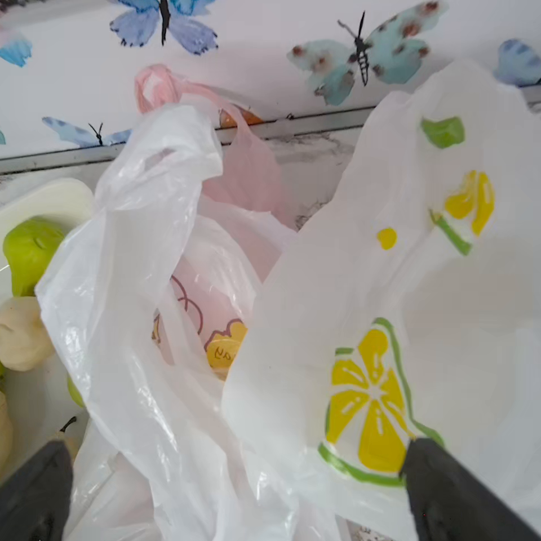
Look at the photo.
In the pointing direction, the distance still to close between the jaws and the green pear at [32, 240] is two hundred ninety-seven millimetres.
With the gripper as reference, the green pear at [32, 240] sits to the left.
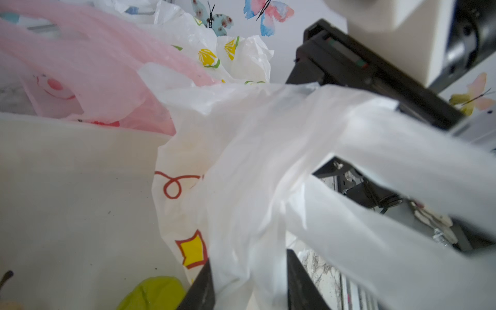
In the pointing direction, the distance still to close between the jaws and the pink bag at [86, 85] is one hundred ten millimetres.
With the gripper as reference, the pink bag sits to the left.
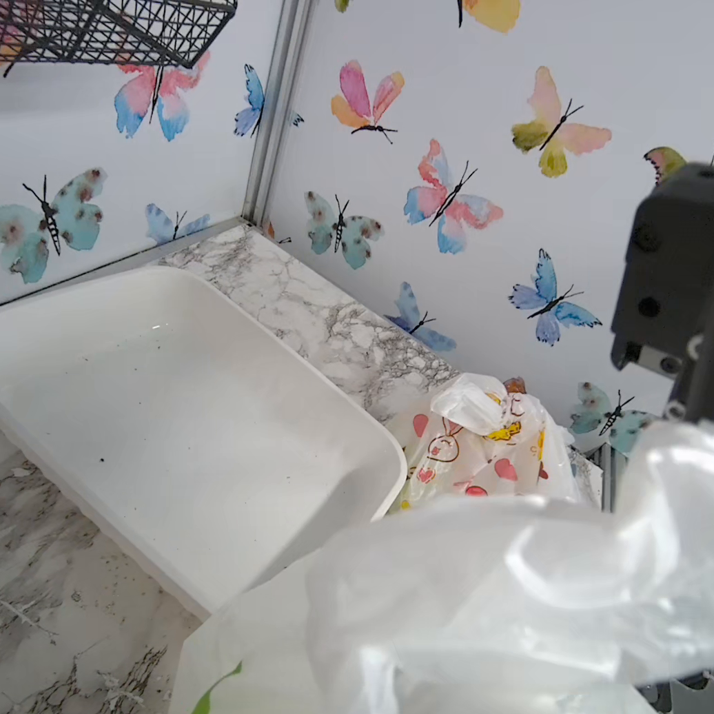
In the pointing direction, the distance still to close between the jaws and the white tray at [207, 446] is three hundred forty-seven millimetres.
With the gripper as reference, the white tray sits to the left.
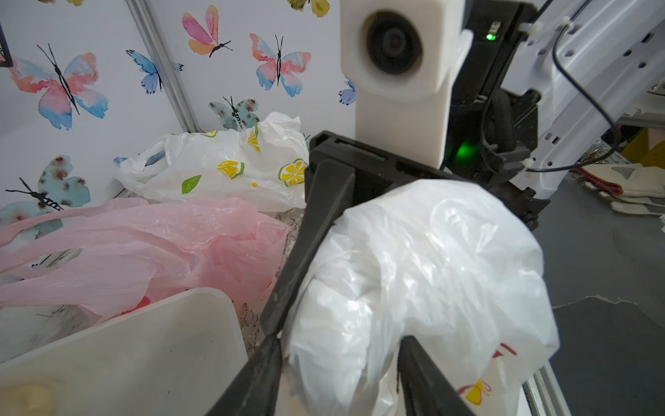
In the pointing direction, the distance still to close between the jaws and the pink plastic bag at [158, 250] is one hundred sixty-two millimetres.
With the gripper as reference, the pink plastic bag sits to the left.
